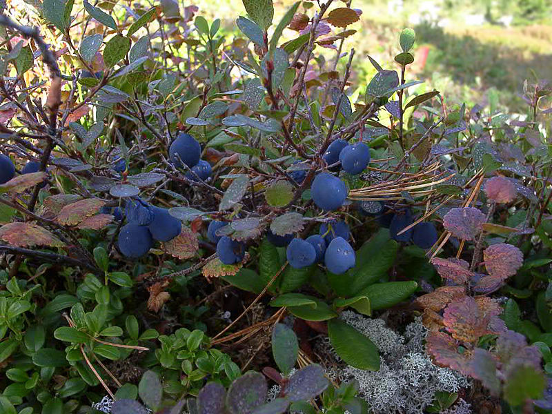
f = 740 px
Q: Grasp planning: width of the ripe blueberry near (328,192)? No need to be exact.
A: 0.01 metres.
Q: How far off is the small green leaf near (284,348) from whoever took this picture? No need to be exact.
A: 0.22 metres.
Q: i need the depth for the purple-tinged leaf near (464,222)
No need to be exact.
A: 0.22 metres.
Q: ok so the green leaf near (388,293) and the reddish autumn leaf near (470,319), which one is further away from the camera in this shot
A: The green leaf.
